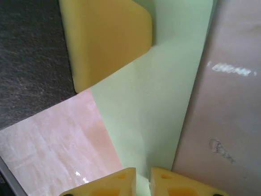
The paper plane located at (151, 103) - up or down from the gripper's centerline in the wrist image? Move up in the image.
